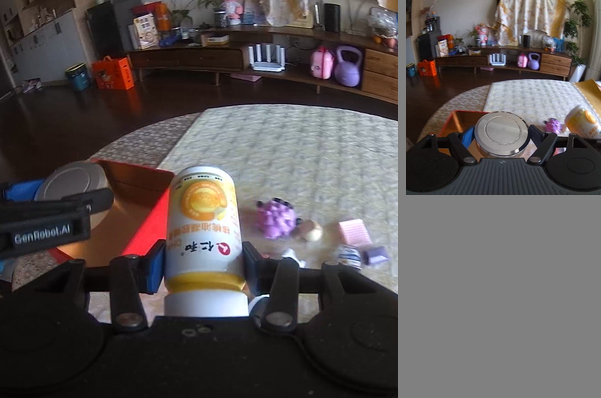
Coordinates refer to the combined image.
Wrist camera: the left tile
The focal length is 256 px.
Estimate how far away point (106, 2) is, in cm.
176.9
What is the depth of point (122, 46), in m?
2.059
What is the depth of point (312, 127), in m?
0.516
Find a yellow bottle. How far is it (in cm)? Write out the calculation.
Location: (202, 220)
Edges: (166, 241), (242, 241)
Size in the image = 242 - 166 = 76 px
Physical size ≈ 3.7 cm
Depth = focal length * physical size / size in the image = 256 * 3.7 / 76 = 12.5 cm
